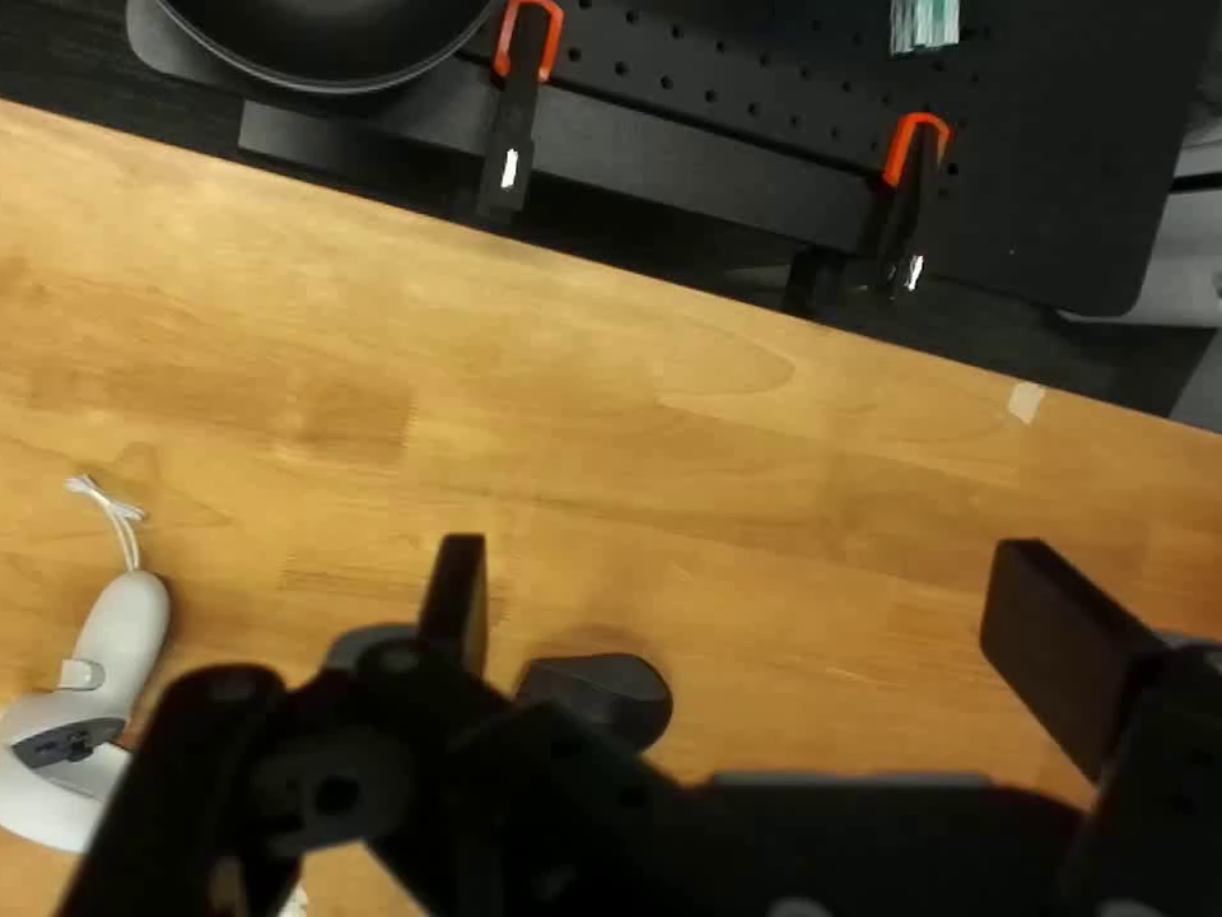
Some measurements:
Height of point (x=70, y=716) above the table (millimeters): 49
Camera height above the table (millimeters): 532
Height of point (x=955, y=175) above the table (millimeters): 41
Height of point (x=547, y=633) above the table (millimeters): 0
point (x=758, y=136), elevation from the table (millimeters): 42
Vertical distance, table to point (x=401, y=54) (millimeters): 76
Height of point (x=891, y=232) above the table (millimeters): 55
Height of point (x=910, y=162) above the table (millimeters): 55
